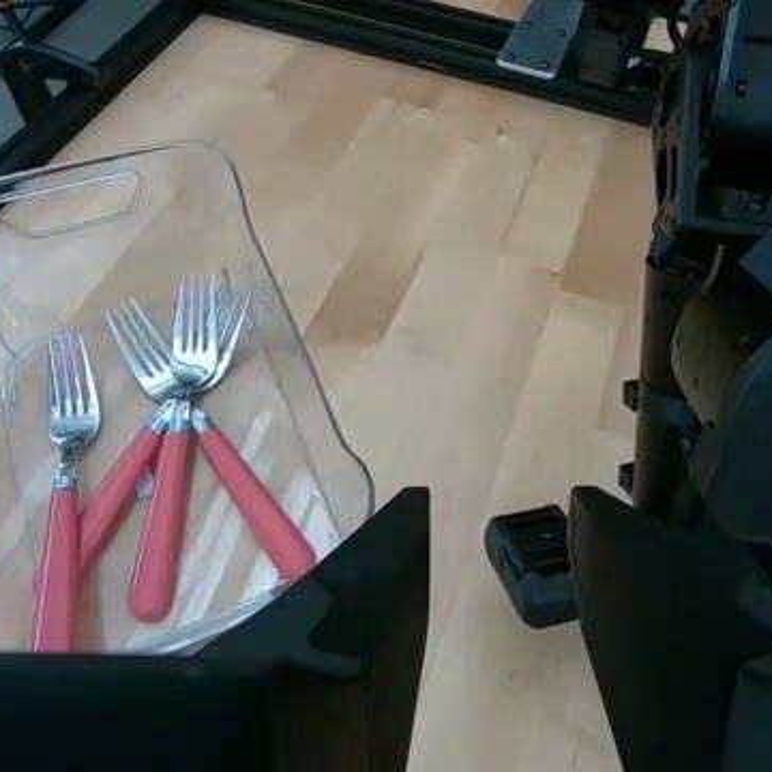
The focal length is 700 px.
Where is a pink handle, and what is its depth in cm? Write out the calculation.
Position in the image: (161, 537)
Edges: (146, 621), (184, 430)
Span in pixels = sqrt((184 - 146)^2 + (621 - 430)^2) = 195 px
True span: about 10.0 cm
Distance from the camera = focal length * true span / span in pixels = 700 * 10.0 / 195 = 35.9 cm
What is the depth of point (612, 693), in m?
0.087
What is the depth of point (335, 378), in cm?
42.0
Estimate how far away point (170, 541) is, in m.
0.349
